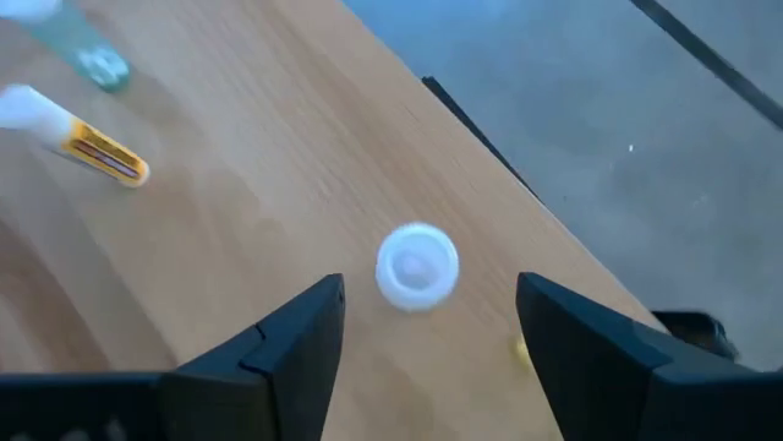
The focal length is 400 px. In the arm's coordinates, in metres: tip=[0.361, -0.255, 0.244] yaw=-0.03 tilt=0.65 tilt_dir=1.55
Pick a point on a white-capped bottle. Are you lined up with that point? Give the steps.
White-capped bottle: pixel (417, 265)
Spot straight below the gripper: (428, 303)
Gap right in the picture ≈ -0.003 m
Gap up in the picture ≈ 0.015 m
Picture right, in the arm's axes = (cos(yaw), sin(yaw)) = (cos(-0.03), sin(-0.03)) = (1.000, -0.030)
Picture up, in the arm's axes = (-sin(yaw), cos(yaw)) = (0.030, 1.000)
Move = gap right * picture right + gap up * picture up = -0.003 * (1.000, -0.030) + 0.015 * (0.030, 1.000) = (-0.003, 0.015) m
Target = tip + move = (0.361, -0.255) + (-0.003, 0.015) = (0.358, -0.240) m
Distance to move = sqrt((-0.003)^2 + 0.015^2) = 0.015 m
Lined up (within 0.02 m)? 0.015 < 0.02, so yes
